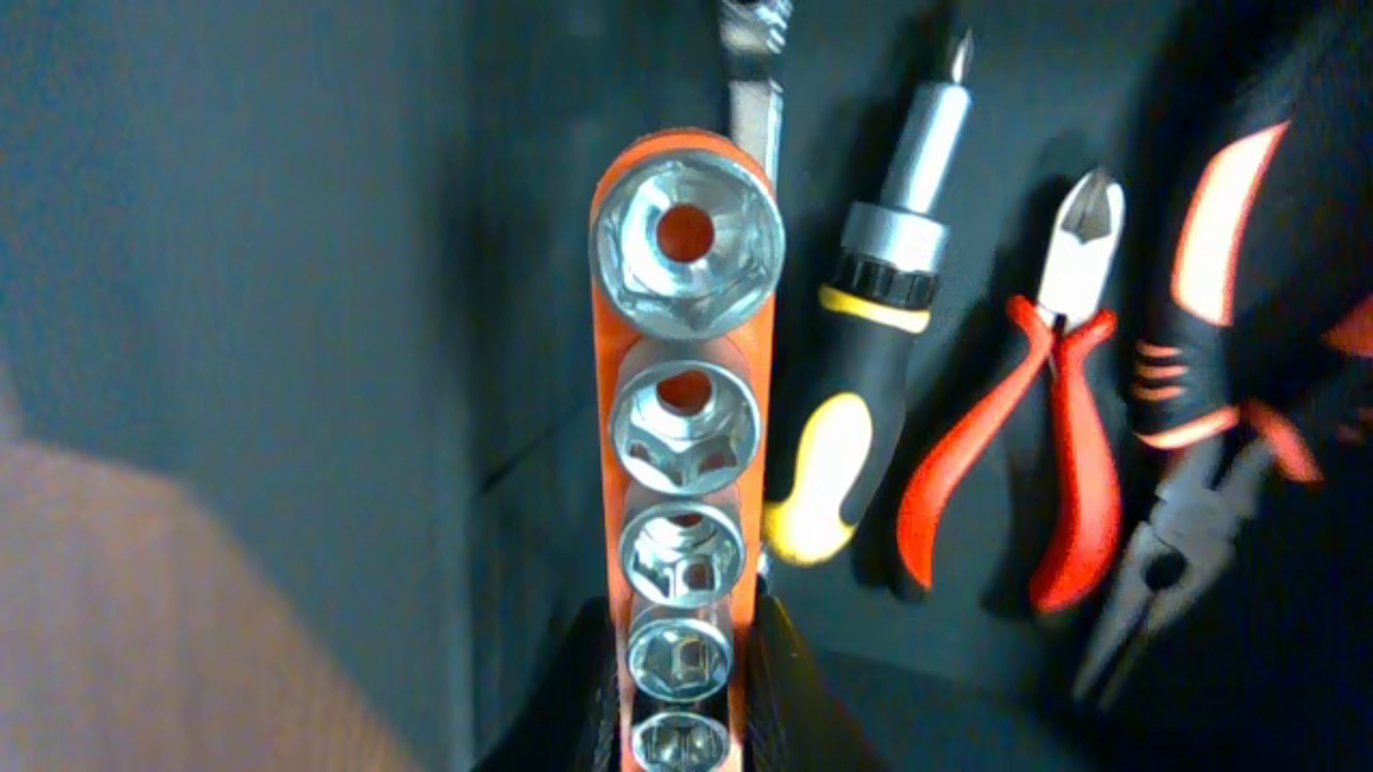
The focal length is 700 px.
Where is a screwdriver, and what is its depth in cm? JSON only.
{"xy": [842, 410], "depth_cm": 15.7}
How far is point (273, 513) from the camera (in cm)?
25.3
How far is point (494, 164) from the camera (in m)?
0.182
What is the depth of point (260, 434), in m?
0.240
